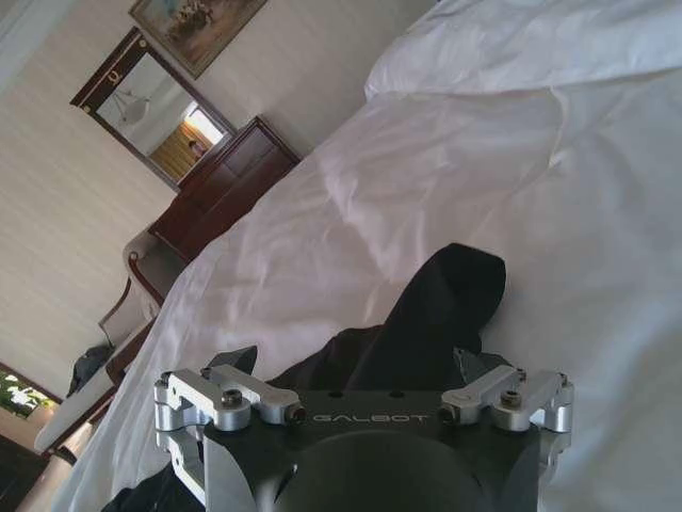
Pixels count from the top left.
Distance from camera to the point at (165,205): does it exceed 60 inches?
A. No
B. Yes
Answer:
B
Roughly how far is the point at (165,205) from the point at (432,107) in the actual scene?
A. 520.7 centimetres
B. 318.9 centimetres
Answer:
B
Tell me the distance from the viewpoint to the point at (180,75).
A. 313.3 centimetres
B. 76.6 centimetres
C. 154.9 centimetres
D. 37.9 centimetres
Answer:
A
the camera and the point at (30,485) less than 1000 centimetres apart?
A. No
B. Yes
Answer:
B
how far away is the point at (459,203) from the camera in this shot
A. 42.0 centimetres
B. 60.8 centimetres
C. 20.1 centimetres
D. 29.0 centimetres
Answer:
A
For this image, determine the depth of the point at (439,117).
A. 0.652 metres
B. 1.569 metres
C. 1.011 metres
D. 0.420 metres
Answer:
A
